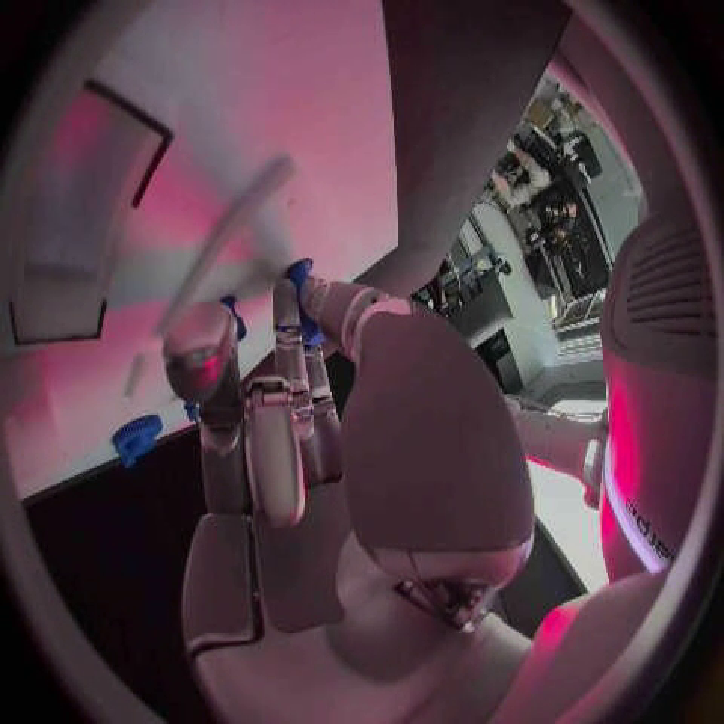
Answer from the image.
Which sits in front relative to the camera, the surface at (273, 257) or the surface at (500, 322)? the surface at (273, 257)
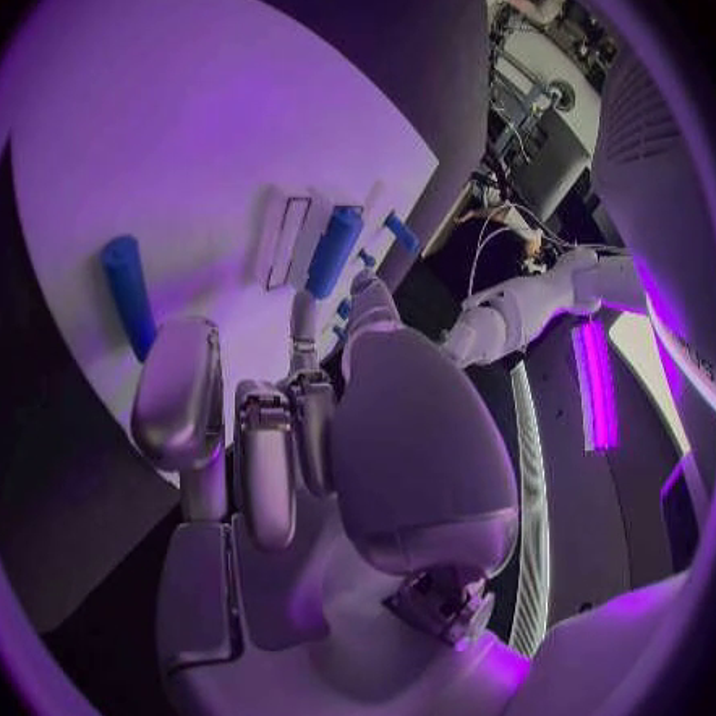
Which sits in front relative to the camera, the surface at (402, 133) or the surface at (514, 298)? the surface at (402, 133)
